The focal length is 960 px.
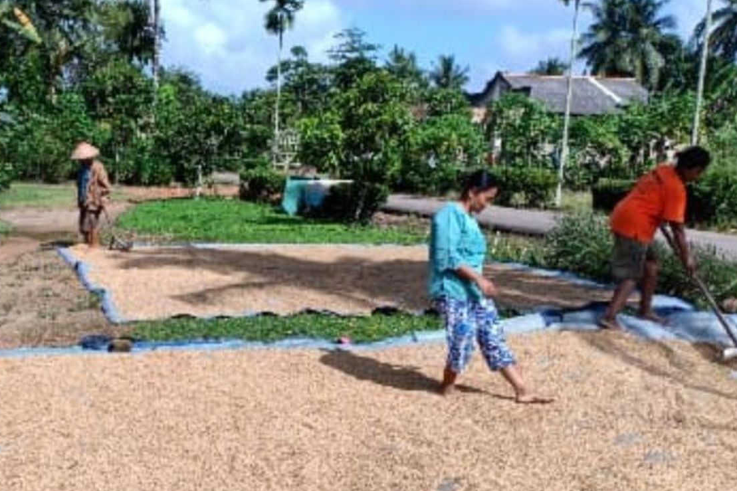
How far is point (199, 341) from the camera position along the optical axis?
7.03m

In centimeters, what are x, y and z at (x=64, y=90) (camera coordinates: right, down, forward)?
(-976, -496, 3063)

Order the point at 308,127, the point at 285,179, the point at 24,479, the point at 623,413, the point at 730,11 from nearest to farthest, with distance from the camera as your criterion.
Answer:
the point at 24,479, the point at 623,413, the point at 308,127, the point at 285,179, the point at 730,11

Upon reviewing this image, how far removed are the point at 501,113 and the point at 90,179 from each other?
1989 cm

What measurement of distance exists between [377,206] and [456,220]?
12682mm

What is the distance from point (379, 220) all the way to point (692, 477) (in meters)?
14.2

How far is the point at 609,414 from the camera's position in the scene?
5561 mm

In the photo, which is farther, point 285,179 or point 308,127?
point 285,179

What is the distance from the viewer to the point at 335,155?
17226 millimetres

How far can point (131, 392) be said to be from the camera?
18.9 ft

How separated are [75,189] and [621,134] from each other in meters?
15.3

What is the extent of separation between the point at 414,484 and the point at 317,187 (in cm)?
1440

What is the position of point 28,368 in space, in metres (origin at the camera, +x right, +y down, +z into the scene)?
(-2.21, 0.80, 6.21)

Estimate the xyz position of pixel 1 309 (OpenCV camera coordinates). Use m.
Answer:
(-3.28, 0.57, 8.53)

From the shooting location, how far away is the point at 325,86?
42.3 meters

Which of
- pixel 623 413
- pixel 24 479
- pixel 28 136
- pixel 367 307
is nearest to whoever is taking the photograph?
pixel 24 479

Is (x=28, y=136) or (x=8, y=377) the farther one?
(x=28, y=136)

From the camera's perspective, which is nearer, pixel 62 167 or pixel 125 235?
pixel 125 235

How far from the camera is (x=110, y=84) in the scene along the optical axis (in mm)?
27939

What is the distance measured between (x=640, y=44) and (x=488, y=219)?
40.0 metres

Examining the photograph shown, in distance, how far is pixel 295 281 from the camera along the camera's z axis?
33.2ft

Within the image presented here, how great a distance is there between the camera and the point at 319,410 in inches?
217

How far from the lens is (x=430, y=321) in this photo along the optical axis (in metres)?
7.98
